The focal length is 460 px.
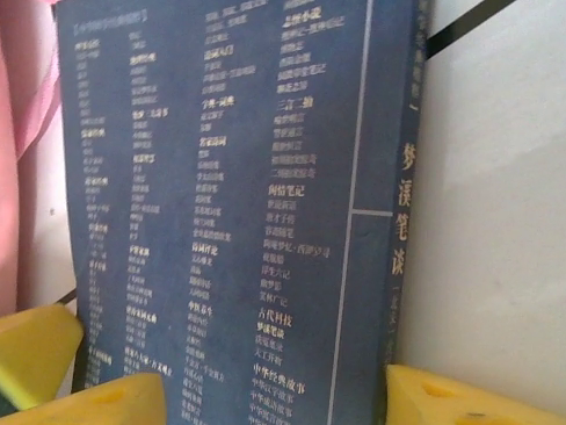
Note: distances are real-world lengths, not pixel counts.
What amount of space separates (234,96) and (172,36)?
34 millimetres

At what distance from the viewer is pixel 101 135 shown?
0.16 meters

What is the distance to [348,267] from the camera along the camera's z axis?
0.10 m

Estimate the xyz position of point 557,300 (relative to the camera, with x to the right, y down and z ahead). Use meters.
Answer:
(0.048, 0.015, 0.082)

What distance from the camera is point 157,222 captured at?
14.0cm

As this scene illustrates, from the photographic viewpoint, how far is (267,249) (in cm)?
11.2

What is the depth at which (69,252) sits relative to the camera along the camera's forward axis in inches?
7.61

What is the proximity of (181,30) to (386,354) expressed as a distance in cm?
10.4

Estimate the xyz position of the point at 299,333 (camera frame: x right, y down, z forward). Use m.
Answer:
(0.004, 0.028, 0.105)

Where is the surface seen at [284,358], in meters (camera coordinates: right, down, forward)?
(0.000, 0.034, 0.108)

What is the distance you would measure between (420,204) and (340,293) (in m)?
0.03

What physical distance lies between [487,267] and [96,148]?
0.13 meters

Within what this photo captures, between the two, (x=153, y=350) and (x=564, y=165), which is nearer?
(x=564, y=165)

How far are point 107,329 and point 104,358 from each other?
0.036 ft

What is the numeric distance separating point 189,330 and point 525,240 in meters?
0.09

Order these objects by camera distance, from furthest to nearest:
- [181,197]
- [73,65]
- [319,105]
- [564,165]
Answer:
[73,65]
[181,197]
[319,105]
[564,165]

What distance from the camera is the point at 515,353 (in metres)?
0.09

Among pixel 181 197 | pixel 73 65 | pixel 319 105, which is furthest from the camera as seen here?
pixel 73 65

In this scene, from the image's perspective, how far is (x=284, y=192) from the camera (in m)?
0.11

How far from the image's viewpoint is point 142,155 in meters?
0.14

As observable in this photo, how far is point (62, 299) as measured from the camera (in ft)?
0.65

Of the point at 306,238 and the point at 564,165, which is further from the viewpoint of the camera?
the point at 306,238

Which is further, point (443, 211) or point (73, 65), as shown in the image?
point (73, 65)
